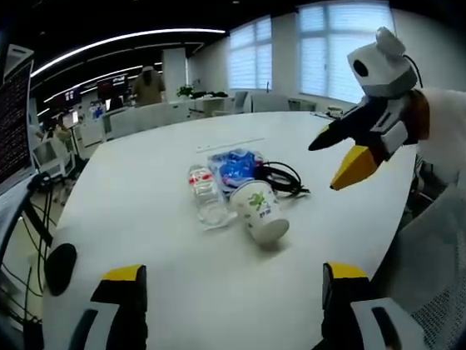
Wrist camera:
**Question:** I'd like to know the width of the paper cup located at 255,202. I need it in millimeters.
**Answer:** In reality, the paper cup located at 255,202 is 56 mm wide.

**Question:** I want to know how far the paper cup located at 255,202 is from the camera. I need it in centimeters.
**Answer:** Seen from the camera, the paper cup located at 255,202 lies at a depth of 24.7 cm.

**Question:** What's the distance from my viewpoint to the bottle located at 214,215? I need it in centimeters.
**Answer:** The bottle located at 214,215 appears at a camera distance of 30.9 cm.

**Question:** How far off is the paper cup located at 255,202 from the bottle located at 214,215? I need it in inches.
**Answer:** The Euclidean distance from the bottle located at 214,215 to the paper cup located at 255,202 measures 3.7 in.

